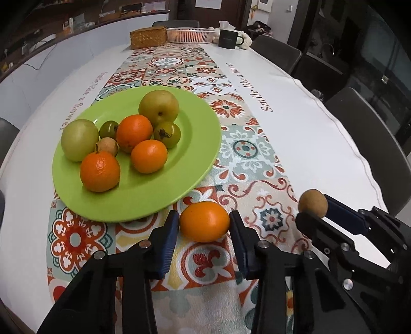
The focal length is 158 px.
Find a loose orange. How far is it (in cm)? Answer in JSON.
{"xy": [204, 221], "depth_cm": 10.5}
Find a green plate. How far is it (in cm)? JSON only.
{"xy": [195, 154], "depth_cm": 15.7}
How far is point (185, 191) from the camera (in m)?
0.128
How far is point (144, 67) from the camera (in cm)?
33.6
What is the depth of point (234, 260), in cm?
11.9
